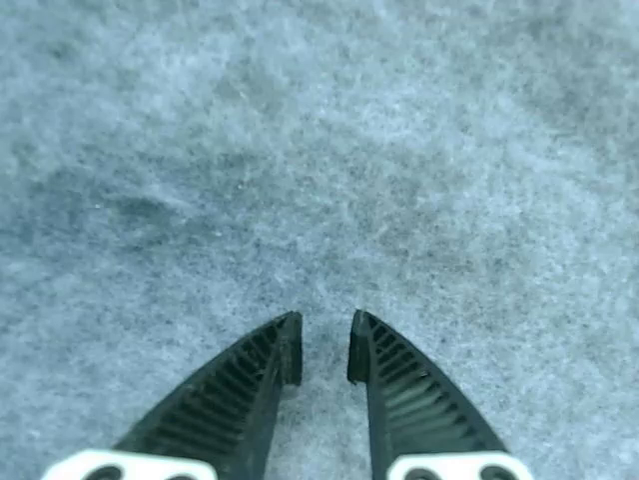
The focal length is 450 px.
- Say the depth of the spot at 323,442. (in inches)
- 4.9 in
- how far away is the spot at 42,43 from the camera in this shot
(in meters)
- 0.112 m
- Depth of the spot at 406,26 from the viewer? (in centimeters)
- 13.0 cm
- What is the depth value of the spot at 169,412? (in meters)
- 0.082 m
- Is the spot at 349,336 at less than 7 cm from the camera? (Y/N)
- N
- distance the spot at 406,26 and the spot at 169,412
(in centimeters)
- 11.6 cm
